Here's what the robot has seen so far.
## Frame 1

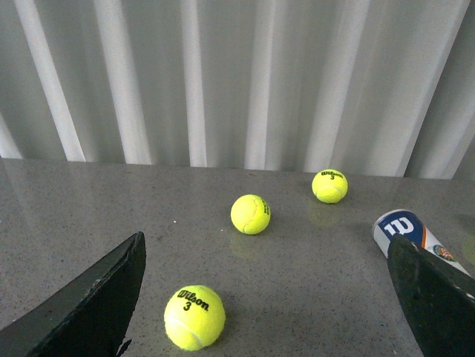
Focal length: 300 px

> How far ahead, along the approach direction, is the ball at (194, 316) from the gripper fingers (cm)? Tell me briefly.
12 centimetres.
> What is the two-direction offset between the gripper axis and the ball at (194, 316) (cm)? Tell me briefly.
Translate 5 centimetres left and 21 centimetres down.
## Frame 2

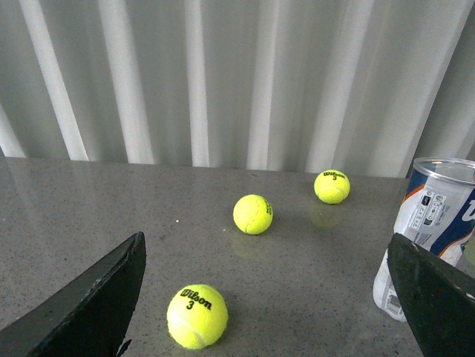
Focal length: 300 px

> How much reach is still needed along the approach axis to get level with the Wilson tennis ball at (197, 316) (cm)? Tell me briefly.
12 centimetres or so.
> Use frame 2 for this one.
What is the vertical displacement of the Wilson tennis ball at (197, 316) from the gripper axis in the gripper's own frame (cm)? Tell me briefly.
Target offset 21 centimetres down.
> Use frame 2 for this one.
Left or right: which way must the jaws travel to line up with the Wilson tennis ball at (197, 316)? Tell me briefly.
Left, I think.
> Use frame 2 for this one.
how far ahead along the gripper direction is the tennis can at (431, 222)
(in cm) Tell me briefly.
17 centimetres.
